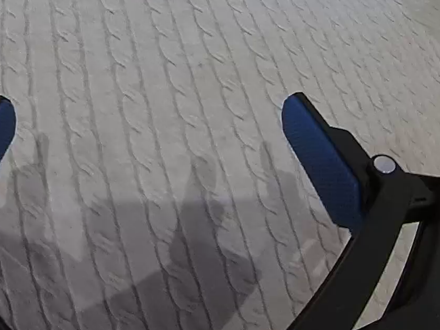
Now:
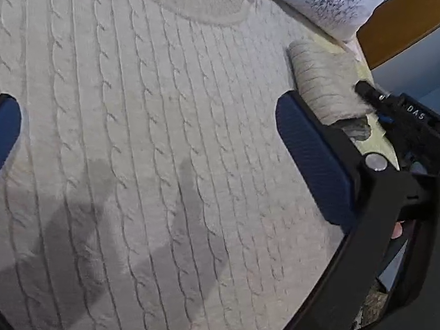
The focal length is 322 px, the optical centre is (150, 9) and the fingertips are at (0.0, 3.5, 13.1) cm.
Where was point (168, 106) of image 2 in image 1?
[198, 74]
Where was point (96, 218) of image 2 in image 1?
[114, 206]
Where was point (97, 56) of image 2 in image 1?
[106, 40]
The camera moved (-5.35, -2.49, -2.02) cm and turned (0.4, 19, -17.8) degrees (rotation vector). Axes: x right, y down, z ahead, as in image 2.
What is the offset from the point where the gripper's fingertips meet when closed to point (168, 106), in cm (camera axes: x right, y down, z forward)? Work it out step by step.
Match in image 1: (198, 74)
Lens distortion: small
With the camera's turn undone = (198, 74) rotated by (-0.4, -19, 17.8) degrees = (69, 72)
Disparity in x = 69 - 168 = -99 px
Pixels from centre = 69 - 150 = -81 px
Depth = (focal length * move right - pixels from centre * move ahead) / disparity = (322 * (-5.35) - (-81) * (-2.02)) / (-99) = (-1722.7 - 163.62) / (-99) = -1886.32 / (-99) = 19.1 cm
Right of the camera: about 1.1 cm
Down from the camera: about 5.9 cm
Offset = (right, down, depth) - fingertips = (1.1, 5.9, 19.1) - (0.0, 3.5, 13.1) = (1.1, 2.4, 6.0) cm
Would the fingertips close on that exact spot? no
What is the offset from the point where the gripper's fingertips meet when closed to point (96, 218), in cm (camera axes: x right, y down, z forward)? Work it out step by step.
Match in image 1: (114, 206)
Lens distortion: large, but it mostly cancels out here
With the camera's turn undone = (114, 206) rotated by (-0.4, -19, 17.8) degrees = (-73, 195)
Disparity in x = -73 - 96 = -169 px
Pixels from centre = -73 - 150 = -223 px
Depth = (focal length * move right - pixels from centre * move ahead) / disparity = (322 * (-5.35) - (-223) * (-2.02)) / (-169) = (-1722.7 - 450.46) / (-169) = -2173.16 / (-169) = 12.9 cm
Right of the camera: about -2.5 cm
Down from the camera: about 10.0 cm
Offset = (right, down, depth) - fingertips = (-2.5, 10.0, 12.9) - (0.0, 3.5, 13.1) = (-2.5, 6.5, -0.2) cm
Would the fingertips close on that exact spot? no
